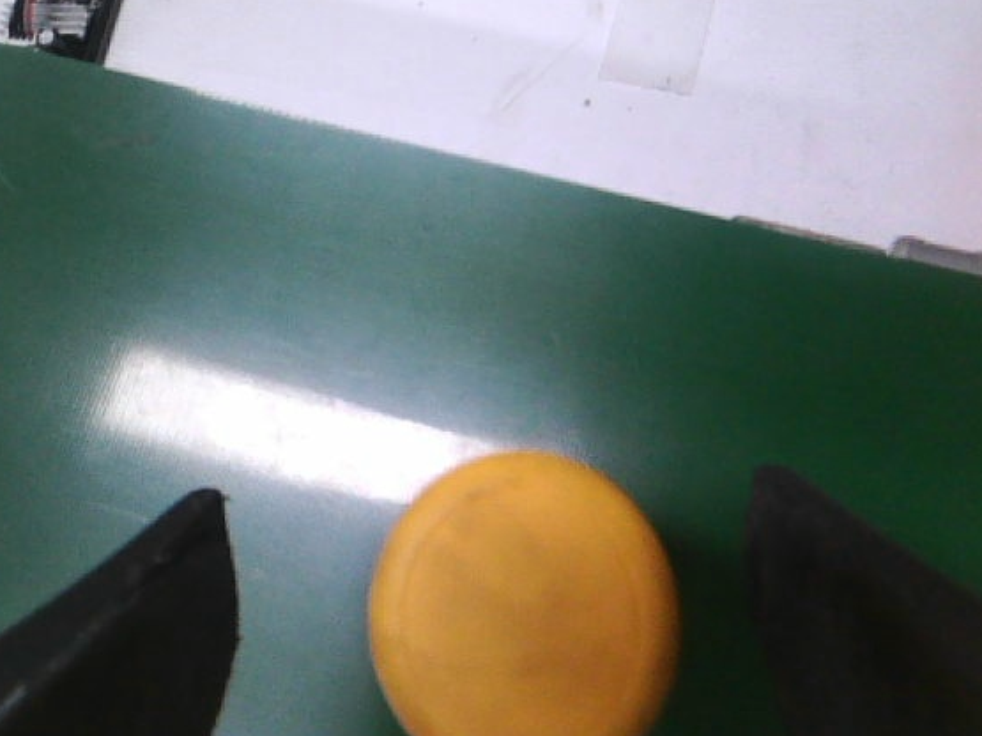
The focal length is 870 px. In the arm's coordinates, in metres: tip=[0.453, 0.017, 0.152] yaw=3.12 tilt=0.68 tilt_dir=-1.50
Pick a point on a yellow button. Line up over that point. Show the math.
Yellow button: pixel (526, 625)
Where the gripper would land: (506, 551)
Gap right in the picture: about 0.002 m
Gap up in the picture: about -0.010 m
Picture right, in the arm's axes = (cos(yaw), sin(yaw)) = (cos(3.12), sin(3.12)) = (-1.000, 0.022)
Picture up, in the arm's axes = (-sin(yaw), cos(yaw)) = (-0.022, -1.000)
Move = gap right * picture right + gap up * picture up = 0.002 * (-1.000, 0.022) + (-0.010) * (-0.022, -1.000) = (-0.002, 0.010) m
Target = tip + move = (0.453, 0.017) + (-0.002, 0.010) = (0.451, 0.027) m
Length of the move = sqrt((-0.002)^2 + 0.010^2) = 0.010 m
Already lined up (within 0.02 m)? 0.010 < 0.02, so yes
